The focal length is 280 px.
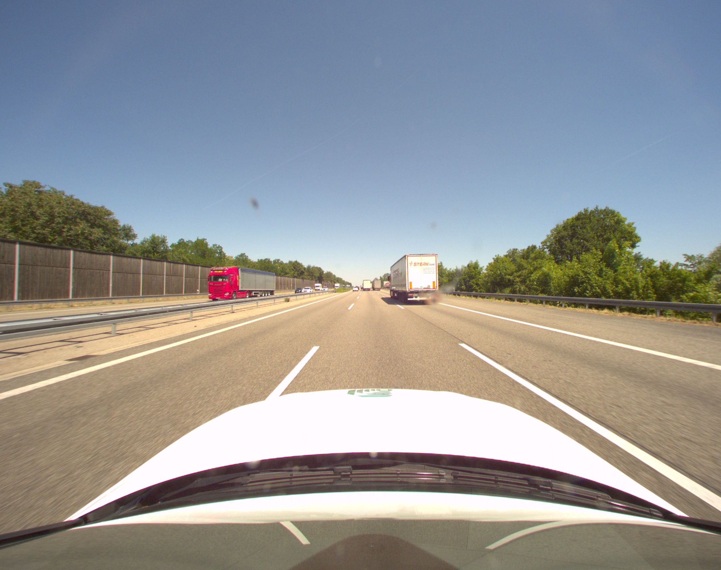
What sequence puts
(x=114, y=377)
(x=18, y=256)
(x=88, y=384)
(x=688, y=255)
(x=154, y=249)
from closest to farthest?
(x=88, y=384)
(x=114, y=377)
(x=18, y=256)
(x=154, y=249)
(x=688, y=255)

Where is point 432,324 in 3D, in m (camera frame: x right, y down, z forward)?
(2.85, 1.52, 10.79)

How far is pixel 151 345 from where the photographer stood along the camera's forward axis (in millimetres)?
7534

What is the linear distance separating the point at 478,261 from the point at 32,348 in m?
46.6

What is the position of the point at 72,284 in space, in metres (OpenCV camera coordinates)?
(-27.42, -0.08, 26.89)

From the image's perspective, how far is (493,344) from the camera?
689 cm

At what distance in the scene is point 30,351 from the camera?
679cm

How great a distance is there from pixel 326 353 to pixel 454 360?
278 centimetres

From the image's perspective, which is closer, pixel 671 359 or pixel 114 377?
pixel 114 377

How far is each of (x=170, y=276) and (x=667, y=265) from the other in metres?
51.4

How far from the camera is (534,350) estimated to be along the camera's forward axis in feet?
20.5

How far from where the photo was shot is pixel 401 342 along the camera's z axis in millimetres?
7385

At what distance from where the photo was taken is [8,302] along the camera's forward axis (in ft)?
67.5

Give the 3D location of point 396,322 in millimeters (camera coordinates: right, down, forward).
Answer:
(1531, 1548, 11636)

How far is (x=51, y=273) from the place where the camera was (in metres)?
25.2

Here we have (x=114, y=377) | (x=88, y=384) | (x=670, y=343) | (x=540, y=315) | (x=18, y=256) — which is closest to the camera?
(x=88, y=384)

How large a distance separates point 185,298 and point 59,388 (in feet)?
136

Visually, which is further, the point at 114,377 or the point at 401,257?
the point at 401,257

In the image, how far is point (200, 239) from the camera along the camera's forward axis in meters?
64.3

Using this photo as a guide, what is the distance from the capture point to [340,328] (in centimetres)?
1016

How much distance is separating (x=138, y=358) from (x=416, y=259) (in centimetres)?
1768

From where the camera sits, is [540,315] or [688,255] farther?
[688,255]

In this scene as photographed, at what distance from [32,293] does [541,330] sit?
36.6 m
